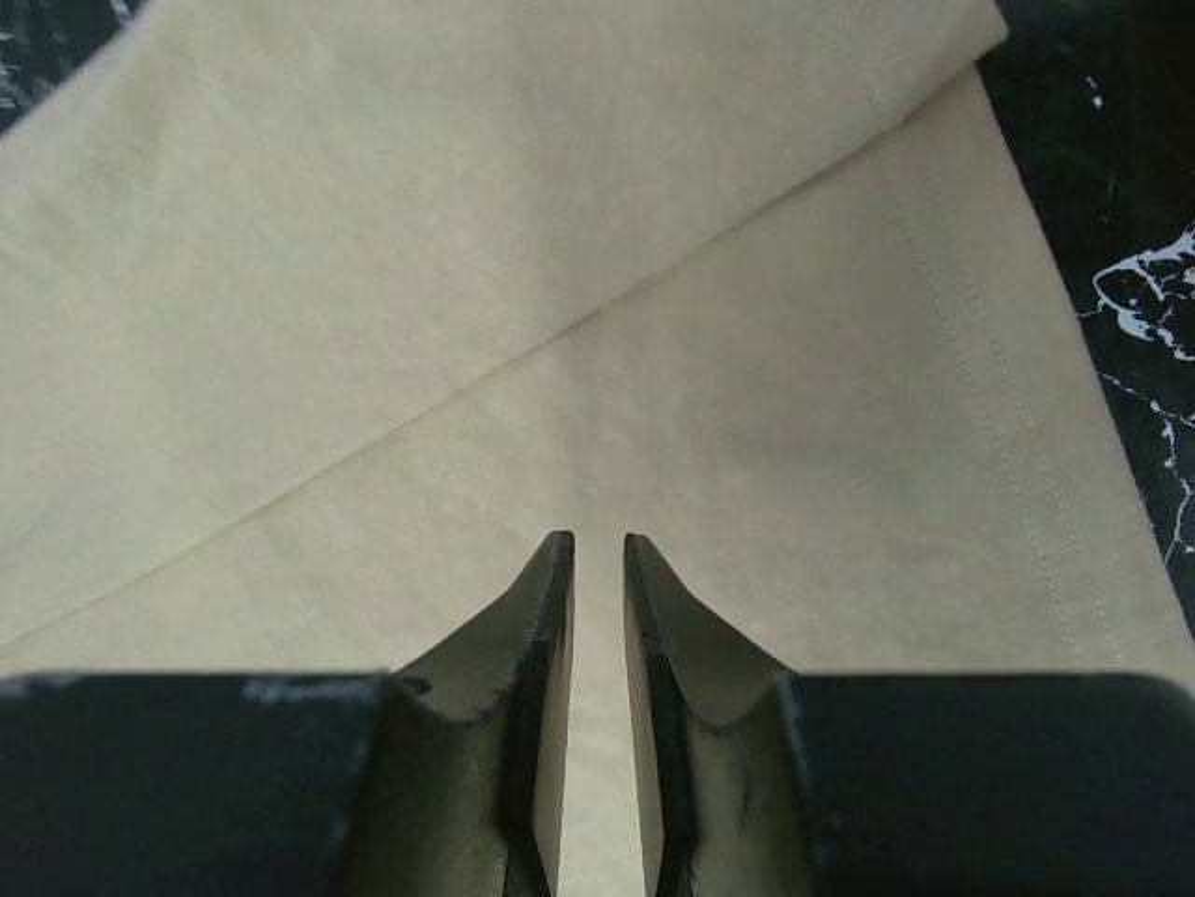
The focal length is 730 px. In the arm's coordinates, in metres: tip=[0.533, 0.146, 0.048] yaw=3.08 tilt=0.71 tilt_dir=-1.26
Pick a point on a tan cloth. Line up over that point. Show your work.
Tan cloth: at (309, 232)
Going straight down, the gripper lands at: (637, 509)
Offset right in the image: about -0.085 m
Offset up in the image: about 0.068 m
Image right, in the arm's axes = (cos(yaw), sin(yaw)) = (cos(3.08), sin(3.08)) = (-0.998, 0.062)
Image up, in the arm's axes = (-sin(yaw), cos(yaw)) = (-0.062, -0.998)
Move = offset right * image right + offset up * image up = -0.085 * (-0.998, 0.062) + 0.068 * (-0.062, -0.998) = (0.081, -0.073) m
Goal = tip + move = (0.533, 0.146) + (0.081, -0.073) = (0.614, 0.073) m
Length of the move = sqrt(0.081^2 + (-0.073)^2) = 0.109 m
Already lined up (within 0.02 m)? 0.109 >= 0.02, so no
